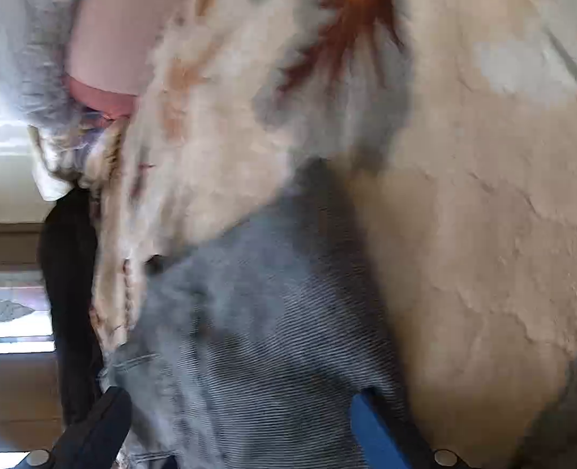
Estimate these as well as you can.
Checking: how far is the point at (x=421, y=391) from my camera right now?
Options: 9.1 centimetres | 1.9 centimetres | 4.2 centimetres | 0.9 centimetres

9.1 centimetres

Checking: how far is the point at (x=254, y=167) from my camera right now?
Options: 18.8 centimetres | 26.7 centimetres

18.8 centimetres

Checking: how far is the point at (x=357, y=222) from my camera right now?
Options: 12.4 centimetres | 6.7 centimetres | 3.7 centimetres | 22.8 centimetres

12.4 centimetres

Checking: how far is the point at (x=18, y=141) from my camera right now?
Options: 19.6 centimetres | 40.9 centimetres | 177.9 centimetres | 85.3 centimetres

85.3 centimetres

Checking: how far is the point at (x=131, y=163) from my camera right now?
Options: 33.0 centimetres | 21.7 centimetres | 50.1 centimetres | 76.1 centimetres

50.1 centimetres

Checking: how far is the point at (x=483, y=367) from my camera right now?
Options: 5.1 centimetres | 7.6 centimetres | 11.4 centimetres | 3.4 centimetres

7.6 centimetres

